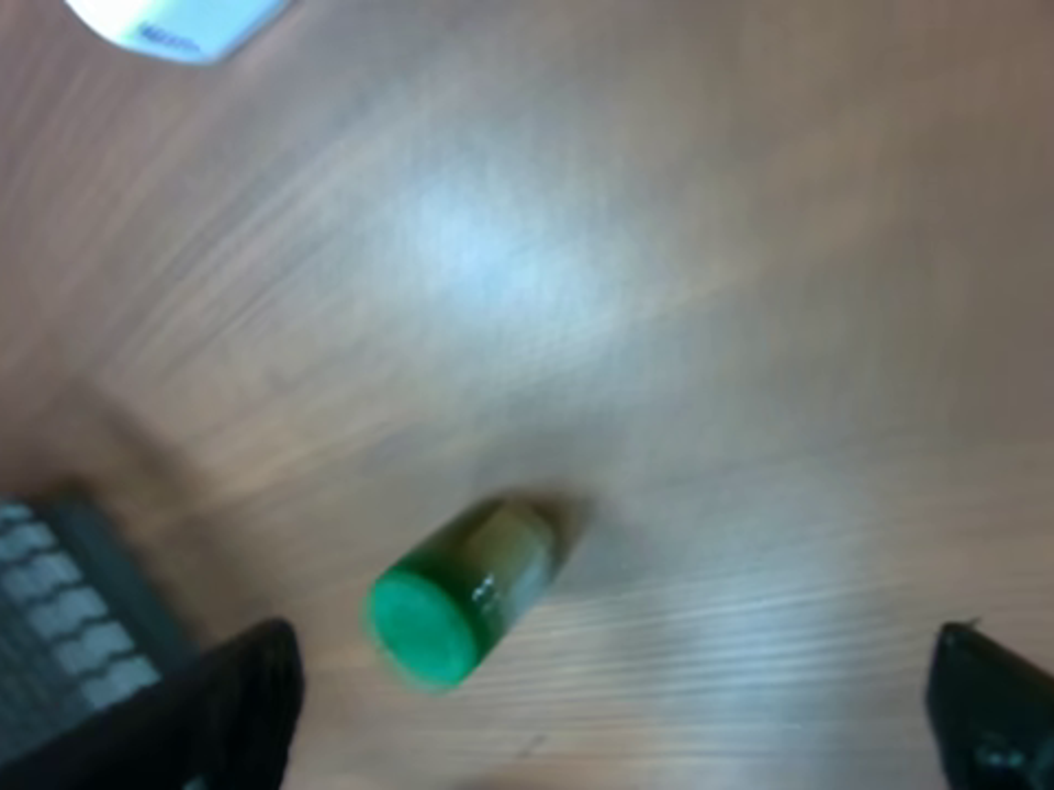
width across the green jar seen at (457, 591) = 59 mm
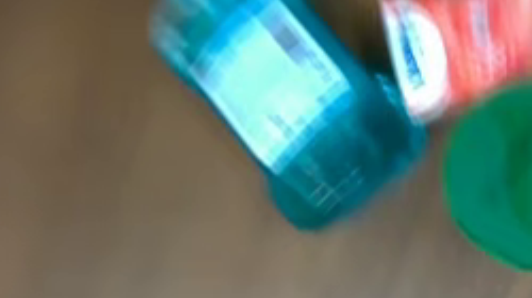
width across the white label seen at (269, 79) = 57 mm
